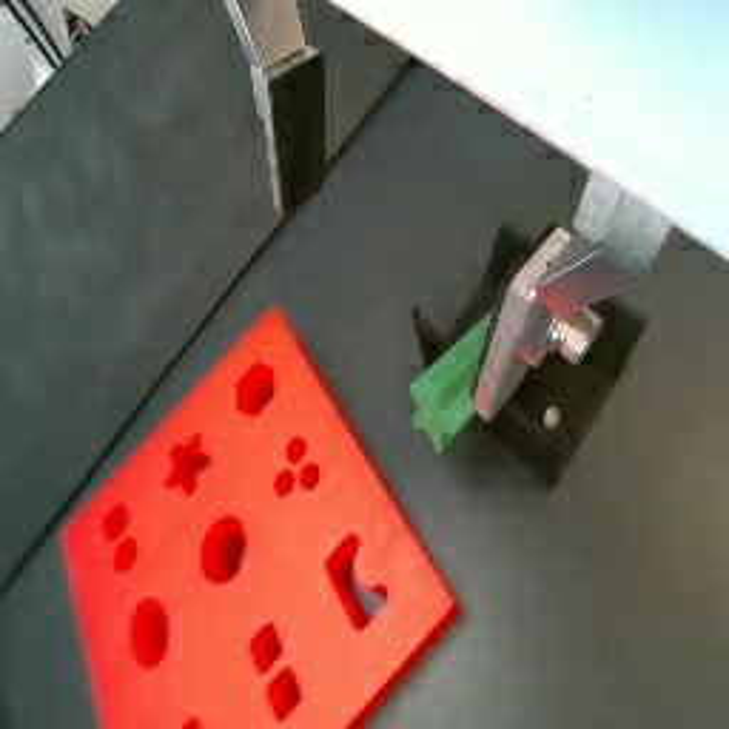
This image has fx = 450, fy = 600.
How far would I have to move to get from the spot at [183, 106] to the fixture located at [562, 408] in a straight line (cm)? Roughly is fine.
Approx. 40 cm.
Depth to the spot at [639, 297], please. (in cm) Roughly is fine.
Approx. 35 cm.
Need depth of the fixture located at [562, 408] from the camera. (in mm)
Approx. 330 mm.
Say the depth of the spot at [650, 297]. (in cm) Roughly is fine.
Approx. 35 cm.
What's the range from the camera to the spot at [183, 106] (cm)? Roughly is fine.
Approx. 43 cm.
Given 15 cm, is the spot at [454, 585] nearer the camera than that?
No.
